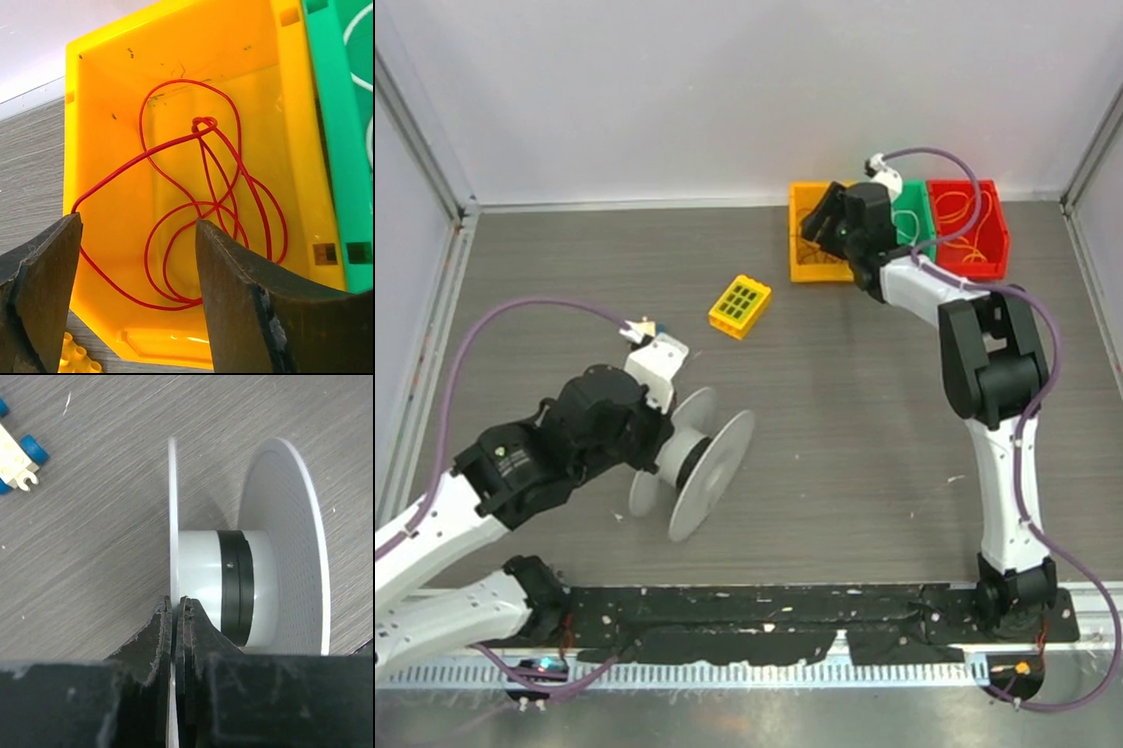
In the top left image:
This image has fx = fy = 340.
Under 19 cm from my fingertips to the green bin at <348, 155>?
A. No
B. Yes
B. Yes
